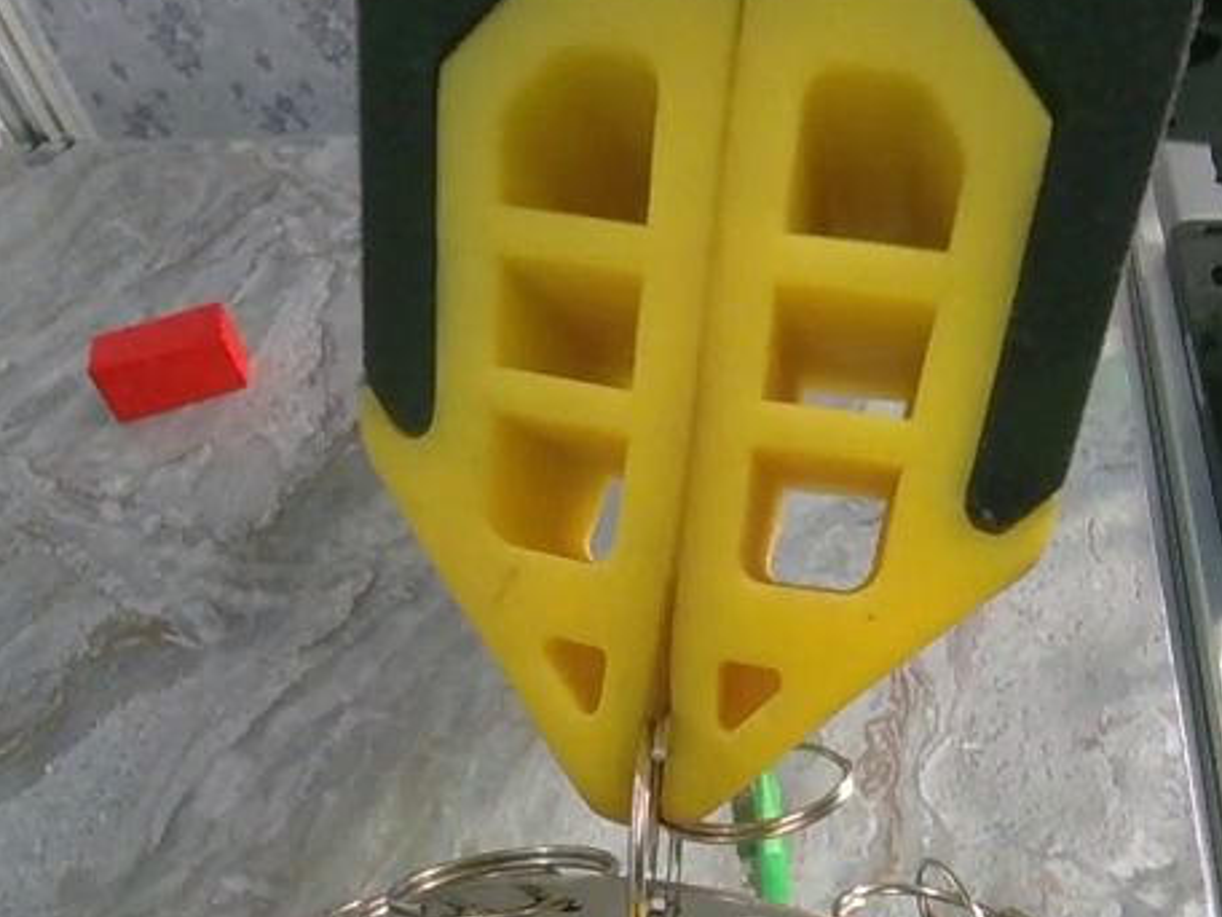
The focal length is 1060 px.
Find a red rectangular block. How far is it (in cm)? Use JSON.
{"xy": [164, 363], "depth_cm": 45.7}
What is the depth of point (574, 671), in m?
0.08
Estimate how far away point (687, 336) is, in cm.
7.1
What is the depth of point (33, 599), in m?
0.40
